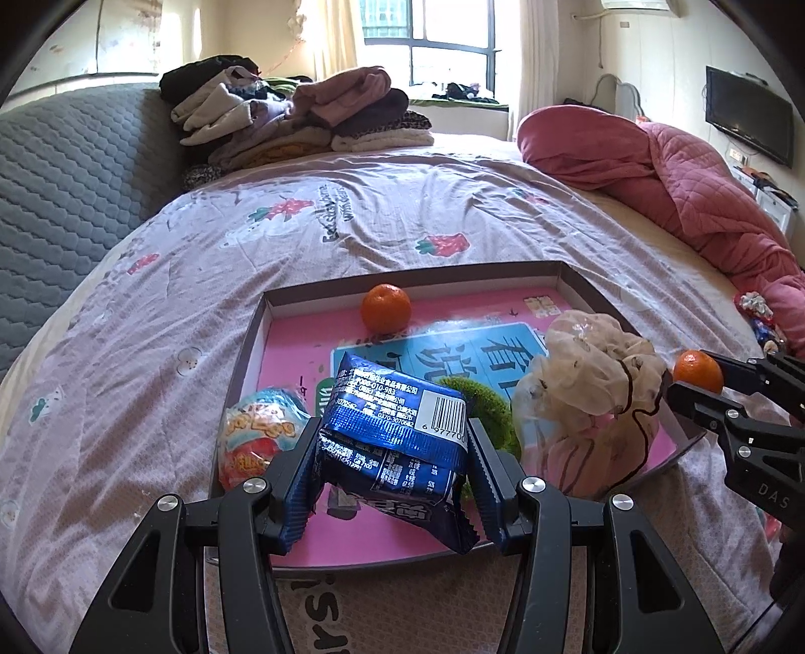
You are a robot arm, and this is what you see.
Does the width of the tangerine near (387, 305) exceed 0.058 m? -> Nope.
What's the as-the-crow-flies distance from the strawberry-print sheet near (152, 409) to the tangerine near (387, 305)? -> Roughly 0.213 m.
depth of the strawberry-print sheet near (152, 409) -> Roughly 0.189 m.
